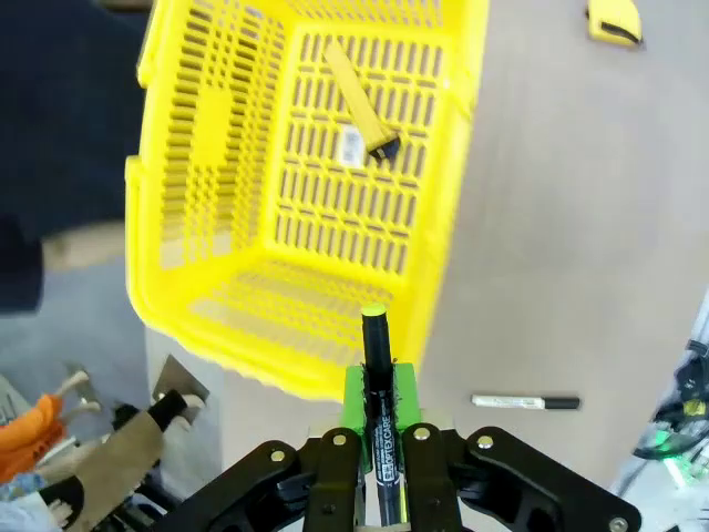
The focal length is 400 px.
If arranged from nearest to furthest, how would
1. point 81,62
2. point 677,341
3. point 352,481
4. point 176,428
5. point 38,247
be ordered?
point 352,481 → point 81,62 → point 677,341 → point 38,247 → point 176,428

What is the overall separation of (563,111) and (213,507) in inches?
16.85

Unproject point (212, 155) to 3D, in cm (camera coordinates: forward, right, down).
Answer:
(36.2, -13.7, -11.1)

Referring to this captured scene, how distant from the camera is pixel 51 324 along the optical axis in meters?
2.202

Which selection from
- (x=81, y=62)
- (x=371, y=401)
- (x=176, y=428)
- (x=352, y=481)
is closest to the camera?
(x=352, y=481)

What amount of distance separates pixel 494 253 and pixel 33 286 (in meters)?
0.572

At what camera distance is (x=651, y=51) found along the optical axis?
297 mm

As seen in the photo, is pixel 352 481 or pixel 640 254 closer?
pixel 352 481

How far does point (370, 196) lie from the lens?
16.95 inches

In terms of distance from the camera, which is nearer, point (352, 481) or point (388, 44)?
point (352, 481)

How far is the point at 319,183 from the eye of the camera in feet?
1.457

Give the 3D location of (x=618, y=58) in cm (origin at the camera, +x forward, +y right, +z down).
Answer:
(31.4, 28.0, -22.4)

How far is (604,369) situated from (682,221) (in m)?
0.194

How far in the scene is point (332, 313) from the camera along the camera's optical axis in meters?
0.376

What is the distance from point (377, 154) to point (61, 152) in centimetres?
35.9

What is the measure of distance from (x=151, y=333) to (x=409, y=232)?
181.1cm

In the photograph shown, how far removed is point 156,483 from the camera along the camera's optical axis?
2.178 m

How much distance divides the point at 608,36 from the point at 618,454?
19.87 inches

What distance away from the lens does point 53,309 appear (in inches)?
84.79

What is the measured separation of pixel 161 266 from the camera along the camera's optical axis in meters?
0.344

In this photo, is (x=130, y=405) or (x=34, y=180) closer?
(x=34, y=180)

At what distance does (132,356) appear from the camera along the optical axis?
194.0 centimetres

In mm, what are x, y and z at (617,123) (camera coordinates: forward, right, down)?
(334, 275, -153)
